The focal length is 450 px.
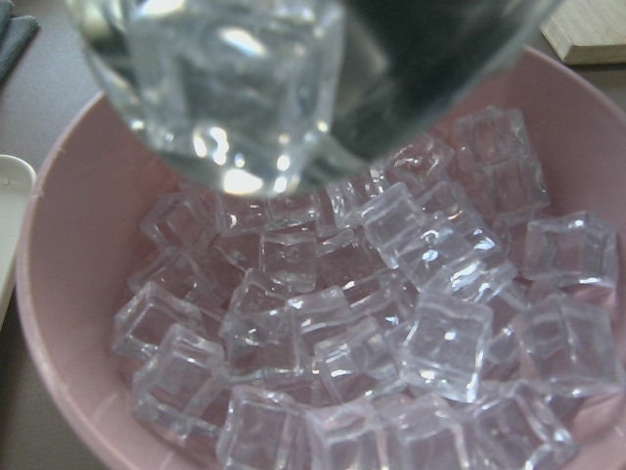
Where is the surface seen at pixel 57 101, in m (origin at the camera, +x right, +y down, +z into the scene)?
(-0.177, -0.094, 0.313)

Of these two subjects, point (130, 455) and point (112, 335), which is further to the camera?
point (112, 335)

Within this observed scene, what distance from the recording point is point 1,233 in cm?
24.7

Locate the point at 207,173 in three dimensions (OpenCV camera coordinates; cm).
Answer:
(-2.9, -1.8, 12.7)

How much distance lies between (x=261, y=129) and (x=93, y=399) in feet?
0.300

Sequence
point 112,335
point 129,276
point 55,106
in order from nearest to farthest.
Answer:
1. point 112,335
2. point 129,276
3. point 55,106

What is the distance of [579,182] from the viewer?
0.627 feet

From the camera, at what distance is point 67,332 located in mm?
148

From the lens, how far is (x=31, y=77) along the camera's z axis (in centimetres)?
32.9

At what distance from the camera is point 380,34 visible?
0.090 meters

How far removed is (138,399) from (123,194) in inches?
3.59

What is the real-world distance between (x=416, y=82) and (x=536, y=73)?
135 mm

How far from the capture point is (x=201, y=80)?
0.373 ft

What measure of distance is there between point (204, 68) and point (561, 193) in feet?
0.537

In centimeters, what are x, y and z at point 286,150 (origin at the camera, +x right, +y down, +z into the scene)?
(-0.6, -2.1, 10.8)

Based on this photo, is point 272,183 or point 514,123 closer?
point 272,183

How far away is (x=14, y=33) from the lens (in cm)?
35.1

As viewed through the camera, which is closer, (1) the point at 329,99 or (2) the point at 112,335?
(1) the point at 329,99

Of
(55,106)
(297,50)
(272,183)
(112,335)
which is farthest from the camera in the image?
(55,106)

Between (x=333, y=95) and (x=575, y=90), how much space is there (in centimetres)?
13.7

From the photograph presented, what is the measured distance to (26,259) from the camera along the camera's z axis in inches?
5.73

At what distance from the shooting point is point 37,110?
30.9 cm

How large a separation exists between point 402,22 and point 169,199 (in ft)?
0.512
